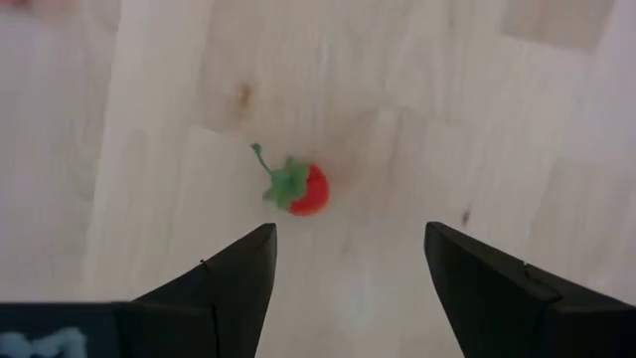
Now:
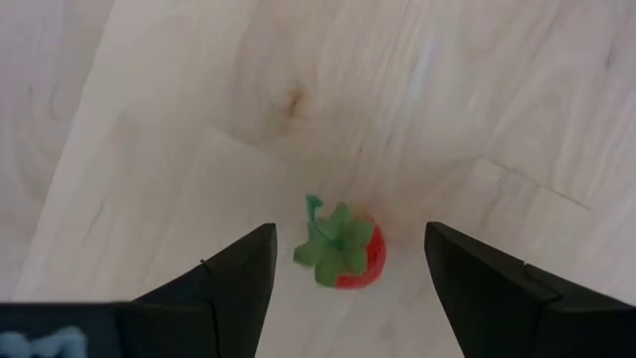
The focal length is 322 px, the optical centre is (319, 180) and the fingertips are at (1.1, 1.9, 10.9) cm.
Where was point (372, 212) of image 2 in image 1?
[314, 162]
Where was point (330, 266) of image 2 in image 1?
[286, 197]
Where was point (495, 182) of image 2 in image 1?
[394, 122]
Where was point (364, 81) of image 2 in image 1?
[288, 71]
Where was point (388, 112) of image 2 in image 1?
[309, 89]
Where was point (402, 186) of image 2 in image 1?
[331, 139]
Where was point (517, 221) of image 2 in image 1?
[416, 146]
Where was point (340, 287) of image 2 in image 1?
[297, 213]
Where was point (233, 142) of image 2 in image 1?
[208, 133]
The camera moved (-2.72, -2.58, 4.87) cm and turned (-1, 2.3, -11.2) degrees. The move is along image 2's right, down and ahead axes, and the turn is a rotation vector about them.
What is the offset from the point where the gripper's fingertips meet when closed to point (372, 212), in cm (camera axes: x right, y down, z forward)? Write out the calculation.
Same point in image 1: (314, 162)
Lens distortion: small
Corrected for the turn = (314, 162) rotated by (1, -2.3, 11.2) degrees = (305, 154)
Parallax in x = 305 - 372 = -67 px
Pixels from centre = 305 - 319 = -14 px
Depth = (focal length * move right - pixels from centre * move ahead) / parallax = (322 * (-2.72) - (-14) * 4.87) / (-67) = (-875.84 - (-68.18)) / (-67) = -807.66 / (-67) = 12.1 cm
Right of the camera = (x - centre x) * depth / focal length = (372 - 319) * 12.1 / 322 = 2.0 cm
Down from the camera = (y - centre y) * depth / focal length = (212 - 180) * 12.1 / 322 = 1.2 cm
Offset = (right, down, depth) - fingertips = (2.0, 1.2, 12.1) - (1.1, 1.9, 10.9) = (0.9, -0.7, 1.2) cm
Between the fingers? maybe
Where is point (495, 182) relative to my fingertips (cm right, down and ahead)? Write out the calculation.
Same point in image 1: (394, 122)
Lens distortion: small
Corrected for the turn = (394, 122) rotated by (1, -2.3, 11.2) degrees = (391, 131)
Parallax in x = 391 - 495 = -104 px
Pixels from centre = 391 - 319 = 72 px
Depth = (focal length * move right - pixels from centre * move ahead) / parallax = (322 * (-2.72) - 72 * 4.87) / (-104) = (-875.84 - 350.64) / (-104) = -1226.48 / (-104) = 11.8 cm
Right of the camera = (x - centre x) * depth / focal length = (495 - 319) * 11.8 / 322 = 6.4 cm
Down from the camera = (y - centre y) * depth / focal length = (182 - 180) * 11.8 / 322 = 0.1 cm
Offset = (right, down, depth) - fingertips = (6.4, 0.1, 11.8) - (1.1, 1.9, 10.9) = (5.3, -1.8, 0.9) cm
Between the fingers? no
